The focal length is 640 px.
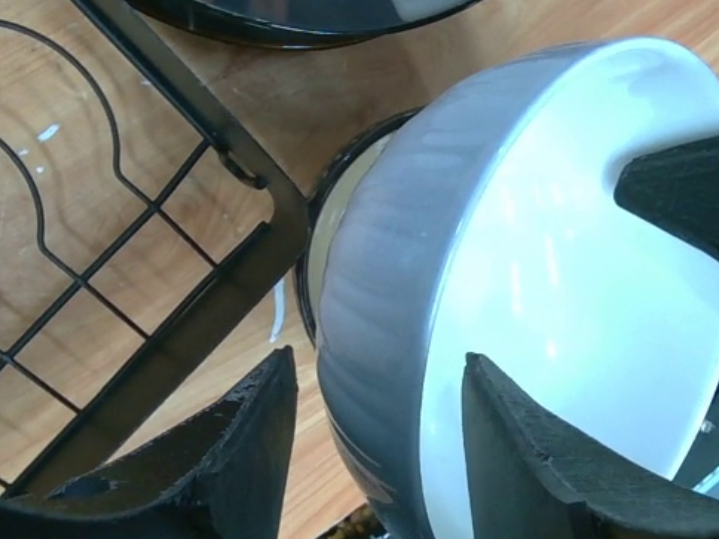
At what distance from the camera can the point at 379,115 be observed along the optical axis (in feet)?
0.89

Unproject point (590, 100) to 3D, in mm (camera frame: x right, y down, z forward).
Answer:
(53, -39, 146)

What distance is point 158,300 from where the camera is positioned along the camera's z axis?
0.841ft

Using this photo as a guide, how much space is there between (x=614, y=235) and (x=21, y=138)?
0.20m

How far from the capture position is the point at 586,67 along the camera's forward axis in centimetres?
11.0

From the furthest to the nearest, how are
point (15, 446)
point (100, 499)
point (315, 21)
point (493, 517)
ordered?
point (15, 446) → point (315, 21) → point (493, 517) → point (100, 499)

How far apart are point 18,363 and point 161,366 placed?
0.178 feet

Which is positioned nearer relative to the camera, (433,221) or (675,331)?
(433,221)

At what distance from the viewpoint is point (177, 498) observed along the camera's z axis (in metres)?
0.07

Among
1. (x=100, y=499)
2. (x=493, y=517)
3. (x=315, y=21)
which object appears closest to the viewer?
(x=100, y=499)

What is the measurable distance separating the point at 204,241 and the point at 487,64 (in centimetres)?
14.4

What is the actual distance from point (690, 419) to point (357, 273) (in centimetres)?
11.6

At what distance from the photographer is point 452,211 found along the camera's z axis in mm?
101

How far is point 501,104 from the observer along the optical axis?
10.6 cm

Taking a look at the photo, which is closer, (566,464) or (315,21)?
(566,464)

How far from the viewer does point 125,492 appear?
0.07m

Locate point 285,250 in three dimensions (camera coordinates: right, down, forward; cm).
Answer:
(-2.4, -0.6, 21.5)

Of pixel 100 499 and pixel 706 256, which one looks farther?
pixel 706 256

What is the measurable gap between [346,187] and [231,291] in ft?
0.19

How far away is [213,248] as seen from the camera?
260mm

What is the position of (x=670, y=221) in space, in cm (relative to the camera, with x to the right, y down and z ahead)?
(7.9, -1.2, 16.0)

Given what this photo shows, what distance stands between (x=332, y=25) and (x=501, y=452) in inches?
5.74

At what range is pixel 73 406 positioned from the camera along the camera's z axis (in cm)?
24.4
